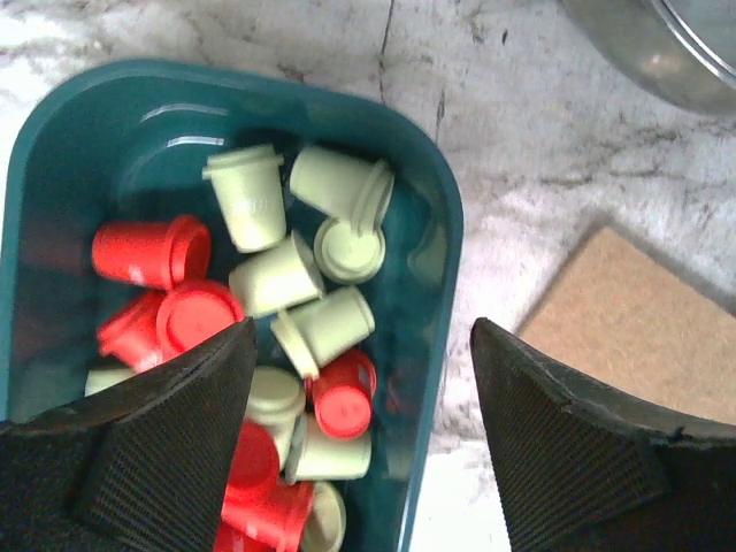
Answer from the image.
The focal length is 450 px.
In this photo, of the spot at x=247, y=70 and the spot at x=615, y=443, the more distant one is the spot at x=247, y=70.
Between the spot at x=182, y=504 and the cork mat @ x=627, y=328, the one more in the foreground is the spot at x=182, y=504.
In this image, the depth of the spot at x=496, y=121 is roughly 23.9 centimeters.
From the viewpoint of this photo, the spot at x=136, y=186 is 21.3 centimeters away.
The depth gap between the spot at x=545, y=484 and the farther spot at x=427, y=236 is 11.0 centimeters.
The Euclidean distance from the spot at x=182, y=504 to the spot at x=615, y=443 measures 8.1 centimeters.
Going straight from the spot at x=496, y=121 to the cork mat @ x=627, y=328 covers 13.4 centimeters.
